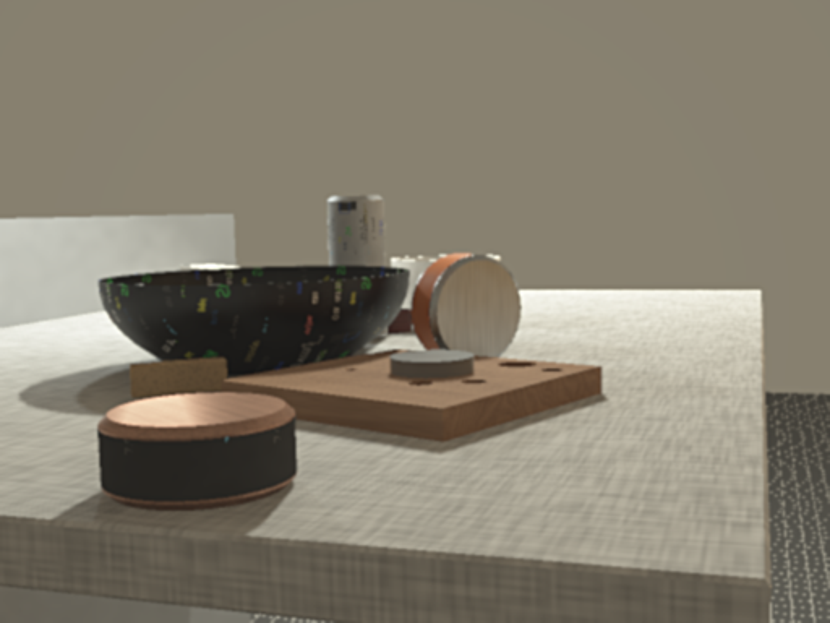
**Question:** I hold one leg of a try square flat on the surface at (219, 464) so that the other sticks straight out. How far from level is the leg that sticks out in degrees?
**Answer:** 0

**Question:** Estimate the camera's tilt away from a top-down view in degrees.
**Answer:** 84

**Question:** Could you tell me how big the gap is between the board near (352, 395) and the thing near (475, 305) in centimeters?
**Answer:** 1.9

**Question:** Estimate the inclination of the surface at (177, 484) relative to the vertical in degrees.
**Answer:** 0

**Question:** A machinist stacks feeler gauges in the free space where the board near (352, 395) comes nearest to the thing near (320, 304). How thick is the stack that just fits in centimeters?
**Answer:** 2.7

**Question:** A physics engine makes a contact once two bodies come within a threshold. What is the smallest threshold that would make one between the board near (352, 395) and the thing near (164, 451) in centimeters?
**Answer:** 8.5

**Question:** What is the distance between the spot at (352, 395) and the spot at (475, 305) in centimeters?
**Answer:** 22.3

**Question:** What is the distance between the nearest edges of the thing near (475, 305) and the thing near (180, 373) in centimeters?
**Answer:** 15.0

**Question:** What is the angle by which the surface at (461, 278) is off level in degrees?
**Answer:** 89

